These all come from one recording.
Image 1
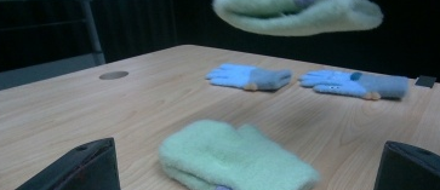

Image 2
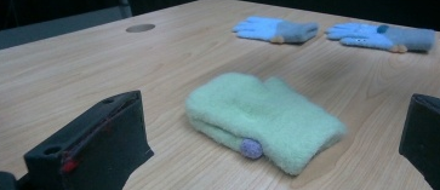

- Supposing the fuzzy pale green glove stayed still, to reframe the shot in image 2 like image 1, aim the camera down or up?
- Up
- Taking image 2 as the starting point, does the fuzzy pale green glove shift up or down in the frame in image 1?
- Down
